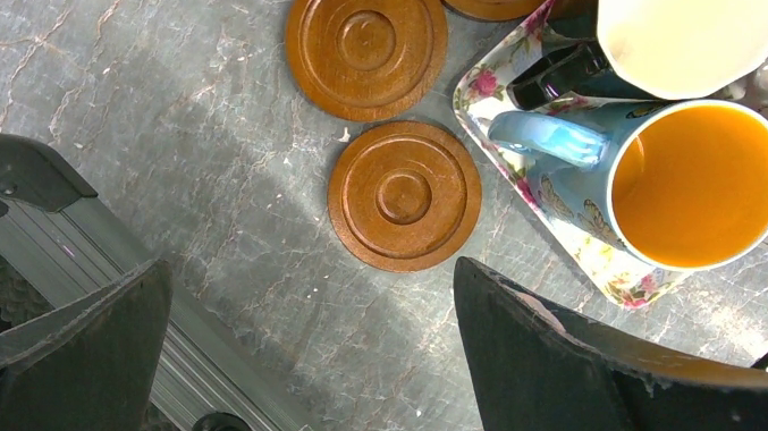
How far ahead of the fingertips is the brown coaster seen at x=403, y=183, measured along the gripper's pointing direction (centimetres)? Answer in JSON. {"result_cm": 15.5}
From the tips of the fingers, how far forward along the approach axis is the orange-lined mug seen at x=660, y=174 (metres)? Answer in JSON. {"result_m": 0.131}
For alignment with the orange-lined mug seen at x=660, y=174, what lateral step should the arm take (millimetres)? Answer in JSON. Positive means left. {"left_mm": -223}
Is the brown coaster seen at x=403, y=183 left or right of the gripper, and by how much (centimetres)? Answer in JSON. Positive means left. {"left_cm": -6.5}
